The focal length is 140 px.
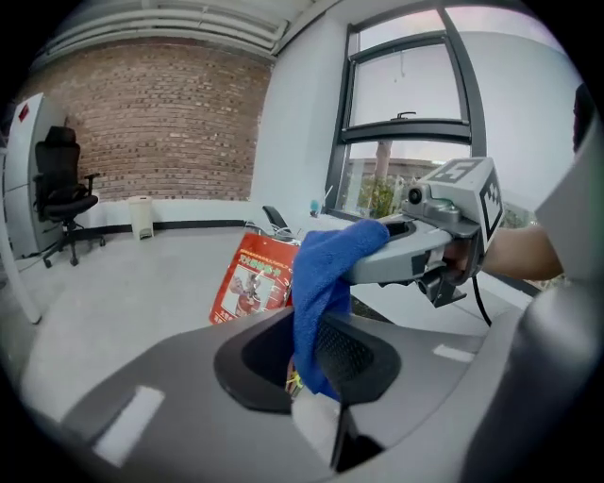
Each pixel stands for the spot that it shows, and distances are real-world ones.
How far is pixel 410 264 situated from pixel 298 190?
94.2cm

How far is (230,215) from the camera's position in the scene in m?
1.73

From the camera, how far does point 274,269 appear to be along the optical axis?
0.15 metres

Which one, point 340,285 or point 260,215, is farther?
point 260,215

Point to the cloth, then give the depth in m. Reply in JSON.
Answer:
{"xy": [318, 283], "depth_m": 0.088}

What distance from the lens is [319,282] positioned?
0.09 m

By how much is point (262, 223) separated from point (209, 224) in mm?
739

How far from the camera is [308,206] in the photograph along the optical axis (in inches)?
40.65

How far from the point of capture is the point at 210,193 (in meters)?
1.53

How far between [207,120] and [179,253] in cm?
151.7

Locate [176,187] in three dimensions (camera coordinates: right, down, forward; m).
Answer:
(-1.405, -0.589, 1.269)

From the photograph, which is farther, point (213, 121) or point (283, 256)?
point (213, 121)

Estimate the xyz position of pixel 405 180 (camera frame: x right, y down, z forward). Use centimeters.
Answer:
(63.9, -35.5, 71.8)

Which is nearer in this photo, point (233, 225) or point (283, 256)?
point (283, 256)

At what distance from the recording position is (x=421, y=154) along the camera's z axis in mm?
610

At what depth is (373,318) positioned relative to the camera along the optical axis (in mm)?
566

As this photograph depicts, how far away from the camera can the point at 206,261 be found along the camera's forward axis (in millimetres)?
892

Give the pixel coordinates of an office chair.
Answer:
(61, 194)

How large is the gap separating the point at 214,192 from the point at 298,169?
120.5cm
